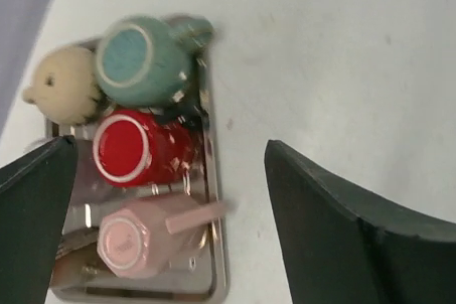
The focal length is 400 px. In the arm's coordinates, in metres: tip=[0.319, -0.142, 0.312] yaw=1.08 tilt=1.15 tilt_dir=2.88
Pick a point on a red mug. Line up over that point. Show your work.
Red mug: at (138, 151)
Spot straight below the gripper: (312, 172)
Gap right in the image: about -0.156 m
Gap up in the image: about 0.020 m
Image right, in the arm's axes = (cos(yaw), sin(yaw)) = (cos(1.08), sin(1.08)) = (0.471, 0.882)
Image up, in the arm's axes = (-sin(yaw), cos(yaw)) = (-0.882, 0.471)
Move = gap right * image right + gap up * image up = -0.156 * (0.471, 0.882) + 0.020 * (-0.882, 0.471) = (-0.091, -0.128) m
New position = tip + move = (0.319, -0.142) + (-0.091, -0.128) = (0.228, -0.270) m
Distance to move = sqrt((-0.091)^2 + (-0.128)^2) = 0.157 m
Lined up before moving (within 0.02 m)? 0.157 >= 0.02, so no
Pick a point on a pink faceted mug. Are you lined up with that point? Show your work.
Pink faceted mug: at (156, 230)
Spot straight below the gripper: (312, 172)
Gap right in the image: about -0.125 m
Gap up in the image: about -0.054 m
Image right, in the arm's axes = (cos(yaw), sin(yaw)) = (cos(1.08), sin(1.08)) = (0.471, 0.882)
Image up, in the arm's axes = (-sin(yaw), cos(yaw)) = (-0.882, 0.471)
Move = gap right * image right + gap up * image up = -0.125 * (0.471, 0.882) + (-0.054) * (-0.882, 0.471) = (-0.011, -0.136) m
New position = tip + move = (0.319, -0.142) + (-0.011, -0.136) = (0.308, -0.278) m
Distance to move = sqrt((-0.011)^2 + (-0.136)^2) = 0.136 m
Lined up (within 0.02 m)? 0.136 >= 0.02, so no
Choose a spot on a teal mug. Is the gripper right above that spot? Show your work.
Teal mug: at (145, 65)
Spot straight below the gripper: (312, 172)
Gap right in the image: about -0.147 m
Gap up in the image: about 0.108 m
Image right, in the arm's axes = (cos(yaw), sin(yaw)) = (cos(1.08), sin(1.08)) = (0.471, 0.882)
Image up, in the arm's axes = (-sin(yaw), cos(yaw)) = (-0.882, 0.471)
Move = gap right * image right + gap up * image up = -0.147 * (0.471, 0.882) + 0.108 * (-0.882, 0.471) = (-0.164, -0.079) m
New position = tip + move = (0.319, -0.142) + (-0.164, -0.079) = (0.155, -0.221) m
Distance to move = sqrt((-0.164)^2 + (-0.079)^2) = 0.182 m
Lined up (within 0.02 m)? 0.182 >= 0.02, so no
